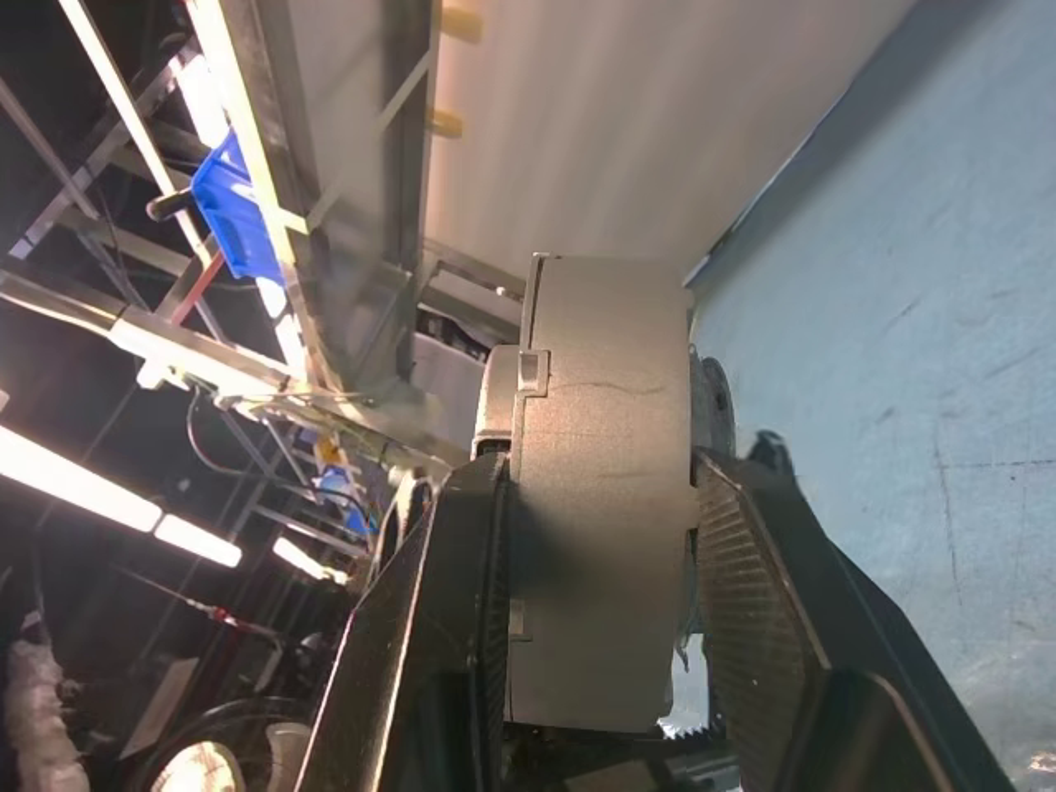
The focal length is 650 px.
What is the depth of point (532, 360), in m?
0.101
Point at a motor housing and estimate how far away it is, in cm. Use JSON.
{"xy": [601, 494], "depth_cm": 9.1}
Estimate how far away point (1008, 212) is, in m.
0.304
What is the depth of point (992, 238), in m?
0.306
